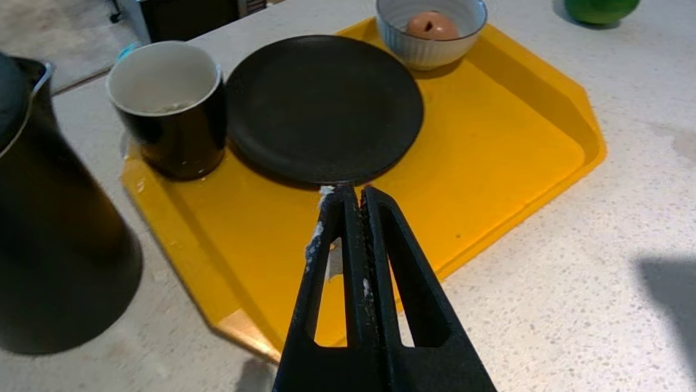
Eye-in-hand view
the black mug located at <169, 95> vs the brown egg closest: black mug
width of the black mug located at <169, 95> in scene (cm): 8.2
